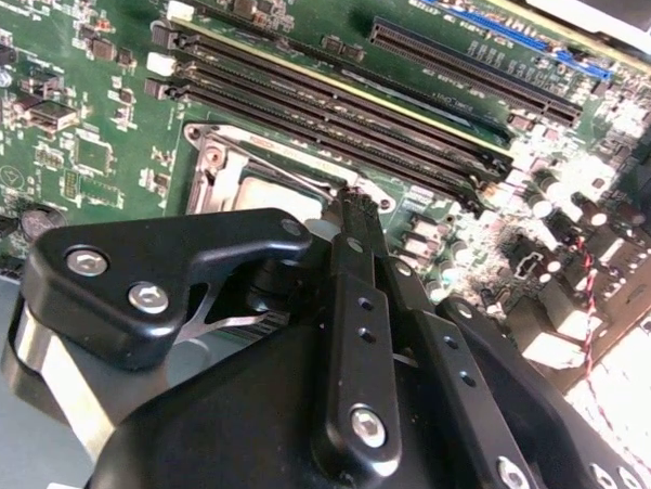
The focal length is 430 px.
### Please tell me the depth of the surface at (375, 105) as seen from the camera. (Unit: centimetres)
17.7 centimetres.

### Which is further into the scene, the surface at (223, 223) or the surface at (623, 231)?
The surface at (623, 231).

### Please tell me whether the surface at (616, 327) or the surface at (405, 301) is farther from the camera.
The surface at (616, 327).

### In this image, is the surface at (518, 226) over 40 centimetres away from the camera?
No.

### Based on this photo, what's the distance between the surface at (375, 105) and the surface at (405, 301), in centimetres?
9.7 centimetres.

